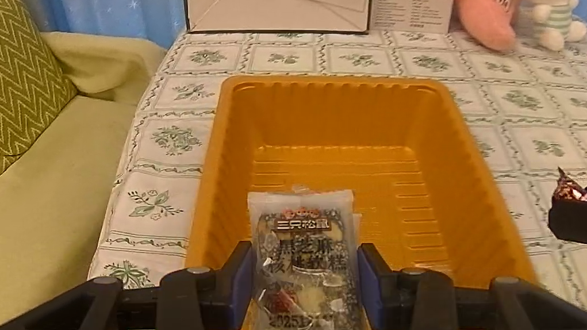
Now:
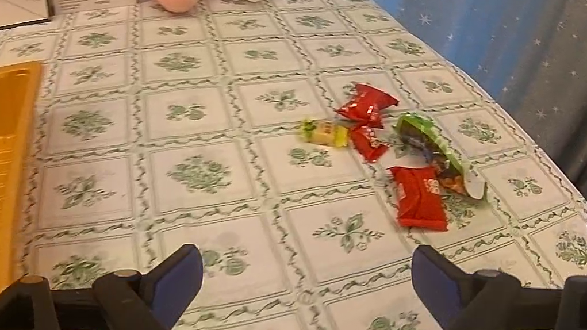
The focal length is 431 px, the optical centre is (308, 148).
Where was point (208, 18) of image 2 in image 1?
[522, 60]
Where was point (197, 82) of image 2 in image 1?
[547, 122]
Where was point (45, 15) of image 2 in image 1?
[363, 28]
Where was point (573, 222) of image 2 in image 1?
out of view
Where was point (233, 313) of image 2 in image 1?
out of view
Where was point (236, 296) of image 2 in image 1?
out of view
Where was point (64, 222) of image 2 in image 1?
hidden
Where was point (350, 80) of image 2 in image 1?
out of view
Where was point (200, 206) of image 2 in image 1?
out of view
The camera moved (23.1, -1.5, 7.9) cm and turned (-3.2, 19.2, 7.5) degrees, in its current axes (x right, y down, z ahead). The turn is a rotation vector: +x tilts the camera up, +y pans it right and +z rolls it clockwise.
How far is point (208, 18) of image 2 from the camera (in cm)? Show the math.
Same point in image 1: (522, 60)
Lens distortion: too large to triangulate
Depth ≈ 56.6 cm
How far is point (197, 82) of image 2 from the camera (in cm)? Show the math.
Same point in image 1: (547, 122)
Lens distortion: too large to triangulate
Depth ≈ 44.6 cm
